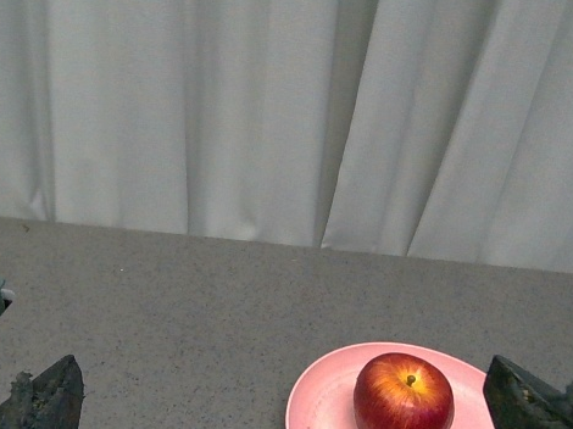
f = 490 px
After a pan to centre the apple that goes twice as far as needed, on which side of centre does the apple end up, left or right? Answer: Left.
Is it true that the apple is anywhere but the right half of the image? Answer: No.
